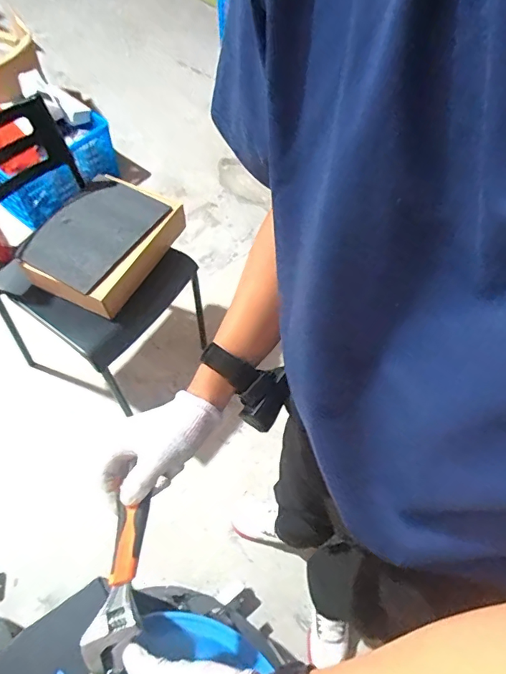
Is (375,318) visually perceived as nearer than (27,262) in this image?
Yes

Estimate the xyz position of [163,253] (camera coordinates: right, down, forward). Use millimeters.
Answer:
(-236, -220, 1243)

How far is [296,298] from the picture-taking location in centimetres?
33.8

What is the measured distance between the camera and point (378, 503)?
0.361 m

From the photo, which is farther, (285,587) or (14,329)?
(14,329)

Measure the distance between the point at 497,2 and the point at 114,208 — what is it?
1194mm

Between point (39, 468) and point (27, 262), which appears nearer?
point (27, 262)

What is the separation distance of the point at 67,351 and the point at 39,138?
0.574 metres

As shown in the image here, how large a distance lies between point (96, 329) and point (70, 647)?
806mm

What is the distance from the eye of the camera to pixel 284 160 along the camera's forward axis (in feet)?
0.965

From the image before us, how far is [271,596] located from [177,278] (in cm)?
88.5

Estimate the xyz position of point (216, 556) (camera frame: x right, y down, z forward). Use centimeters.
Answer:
(-10.2, 61.0, 126.6)

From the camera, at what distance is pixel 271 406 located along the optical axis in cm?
46.6

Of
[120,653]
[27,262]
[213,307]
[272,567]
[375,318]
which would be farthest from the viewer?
[213,307]

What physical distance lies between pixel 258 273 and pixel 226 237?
4.882 ft

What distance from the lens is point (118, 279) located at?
3.712ft

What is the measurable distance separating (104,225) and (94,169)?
31.22 inches

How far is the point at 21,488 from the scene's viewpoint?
1.747m

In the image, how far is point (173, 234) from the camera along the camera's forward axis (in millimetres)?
1255

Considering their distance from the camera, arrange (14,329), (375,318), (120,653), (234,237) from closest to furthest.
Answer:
(375,318) → (120,653) → (14,329) → (234,237)

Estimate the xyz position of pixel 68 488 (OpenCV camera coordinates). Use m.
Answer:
(-0.706, 0.583, 1.763)

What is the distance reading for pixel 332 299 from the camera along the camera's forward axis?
0.306m

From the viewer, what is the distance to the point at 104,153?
6.232 ft
